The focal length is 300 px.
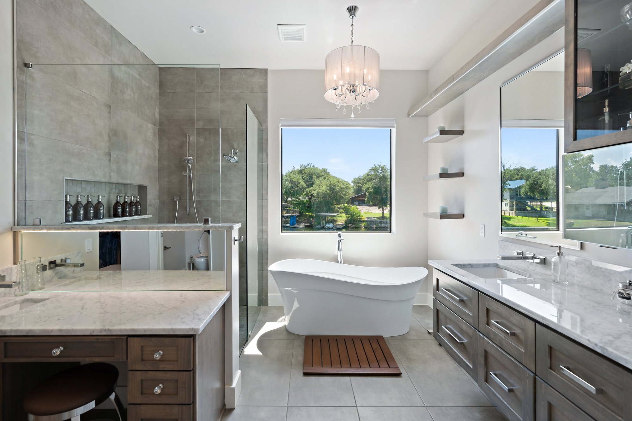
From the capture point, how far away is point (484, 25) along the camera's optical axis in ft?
8.34

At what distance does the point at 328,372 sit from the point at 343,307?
0.63 metres

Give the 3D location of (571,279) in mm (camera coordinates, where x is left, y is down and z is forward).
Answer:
(-1466, 393, 1708)

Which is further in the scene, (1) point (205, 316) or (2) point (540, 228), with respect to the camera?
(2) point (540, 228)

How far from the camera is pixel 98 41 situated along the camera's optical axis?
2564 mm

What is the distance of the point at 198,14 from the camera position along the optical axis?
102 inches

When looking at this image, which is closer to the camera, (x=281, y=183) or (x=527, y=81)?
(x=527, y=81)

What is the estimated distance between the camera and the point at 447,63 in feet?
10.5

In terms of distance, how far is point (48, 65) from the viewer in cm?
196

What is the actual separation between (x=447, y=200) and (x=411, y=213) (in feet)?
1.85

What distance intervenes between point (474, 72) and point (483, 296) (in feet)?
6.03

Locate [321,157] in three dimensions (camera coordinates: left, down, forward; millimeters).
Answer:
(-73, -692, 3908)

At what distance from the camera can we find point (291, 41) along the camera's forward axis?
3.02 meters

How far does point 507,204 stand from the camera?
7.59ft

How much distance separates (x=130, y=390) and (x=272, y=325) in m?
1.93

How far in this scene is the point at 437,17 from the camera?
2627 mm

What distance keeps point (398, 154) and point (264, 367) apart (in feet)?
9.18

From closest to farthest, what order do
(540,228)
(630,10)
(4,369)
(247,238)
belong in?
1. (630,10)
2. (4,369)
3. (540,228)
4. (247,238)

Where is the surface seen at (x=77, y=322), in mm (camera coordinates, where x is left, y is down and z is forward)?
(1099, 518, 1375)

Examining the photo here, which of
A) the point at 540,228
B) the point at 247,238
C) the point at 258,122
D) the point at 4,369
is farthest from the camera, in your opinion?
the point at 258,122

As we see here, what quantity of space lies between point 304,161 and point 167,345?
9.49 ft

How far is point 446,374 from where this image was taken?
7.59ft
